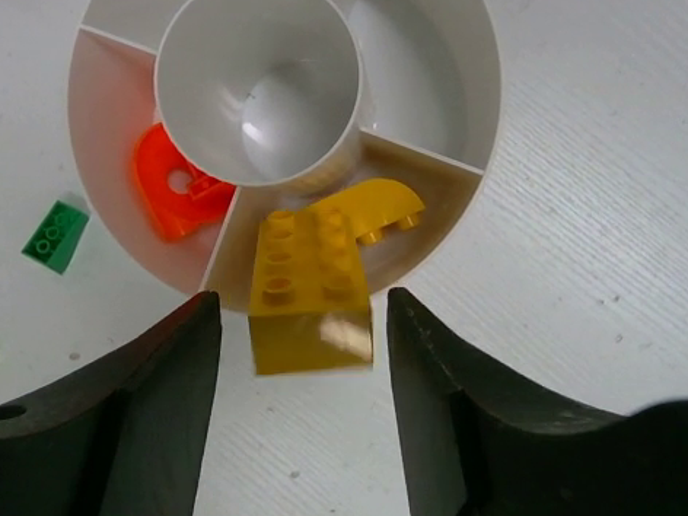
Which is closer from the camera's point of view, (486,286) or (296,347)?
(296,347)

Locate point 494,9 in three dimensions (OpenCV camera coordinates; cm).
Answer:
(7.1, -11.8, 26.8)

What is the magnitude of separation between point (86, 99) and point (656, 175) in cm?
24.7

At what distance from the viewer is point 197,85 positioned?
7.54 inches

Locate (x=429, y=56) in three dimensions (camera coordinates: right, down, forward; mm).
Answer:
(40, -96, 271)

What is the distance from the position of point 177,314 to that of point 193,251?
10.4 cm

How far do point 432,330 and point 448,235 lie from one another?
0.075m

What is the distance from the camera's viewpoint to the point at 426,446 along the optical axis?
96 mm

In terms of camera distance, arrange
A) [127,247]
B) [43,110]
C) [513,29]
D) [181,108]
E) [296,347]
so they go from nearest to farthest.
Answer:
1. [296,347]
2. [181,108]
3. [127,247]
4. [513,29]
5. [43,110]

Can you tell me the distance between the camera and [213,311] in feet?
0.455

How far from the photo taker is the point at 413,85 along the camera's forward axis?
273 mm

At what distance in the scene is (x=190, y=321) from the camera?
0.118m

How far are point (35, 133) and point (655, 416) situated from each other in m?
0.321

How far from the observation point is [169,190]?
236 mm

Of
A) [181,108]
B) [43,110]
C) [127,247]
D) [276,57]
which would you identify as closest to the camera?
[181,108]

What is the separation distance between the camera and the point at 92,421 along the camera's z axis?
7.0cm

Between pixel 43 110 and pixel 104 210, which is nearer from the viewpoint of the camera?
pixel 104 210

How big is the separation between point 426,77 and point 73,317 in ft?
0.710

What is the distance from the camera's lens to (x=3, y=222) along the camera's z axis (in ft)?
0.972

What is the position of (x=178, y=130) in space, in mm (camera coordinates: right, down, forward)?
(-50, -38, 169)

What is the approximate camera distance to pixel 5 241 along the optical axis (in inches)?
11.69

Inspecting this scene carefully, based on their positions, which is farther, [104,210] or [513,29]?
[513,29]

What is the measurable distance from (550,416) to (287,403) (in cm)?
23.3
